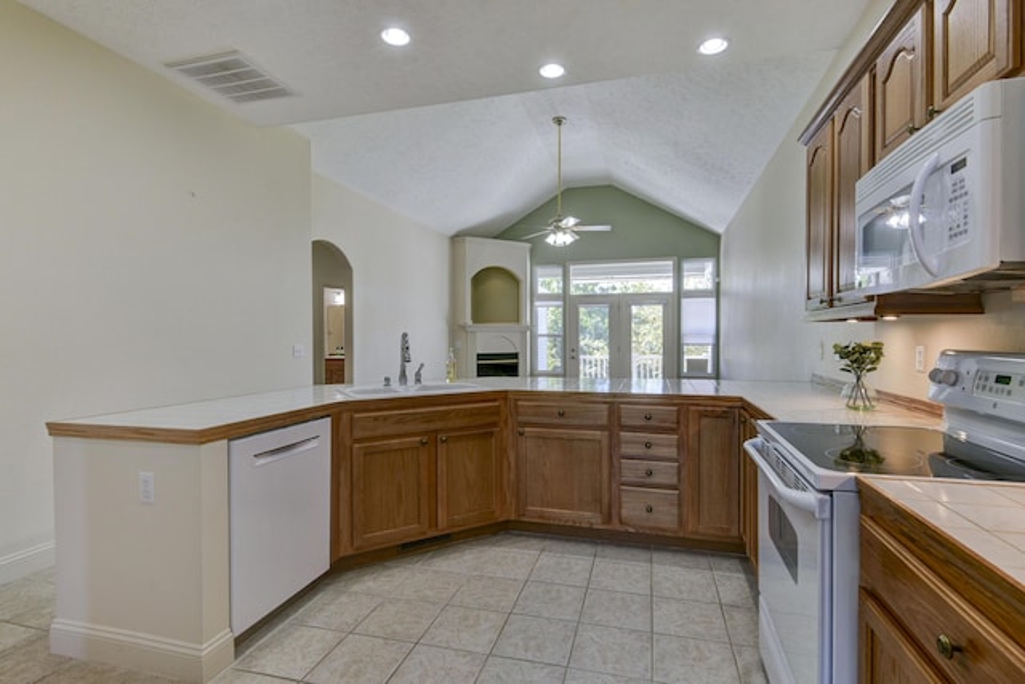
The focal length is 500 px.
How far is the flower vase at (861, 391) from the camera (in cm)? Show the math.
Endpoints: (860, 374), (860, 411)
True span ≈ 15.8 cm
Span in the image = 411 - 374 = 37 px
Distance = focal length × true span / span in the image = 500 × 15.8 / 37 = 213.5 cm
